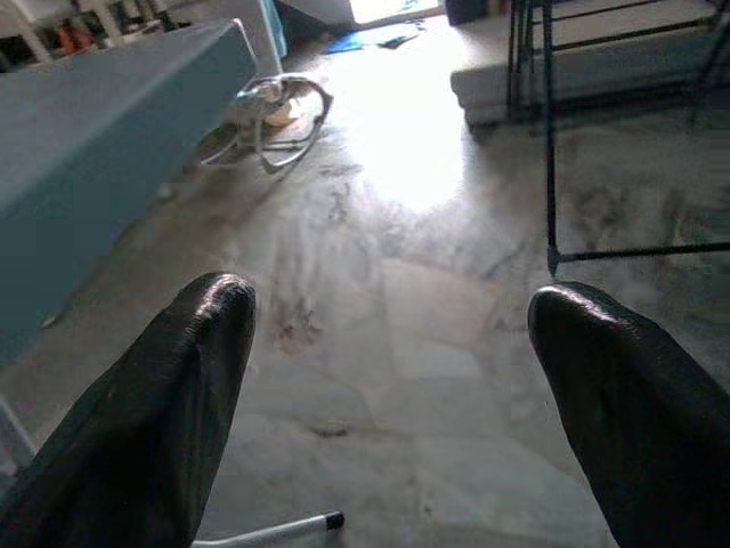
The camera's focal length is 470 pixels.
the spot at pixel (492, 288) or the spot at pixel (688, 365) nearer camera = spot at pixel (688, 365)
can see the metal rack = True
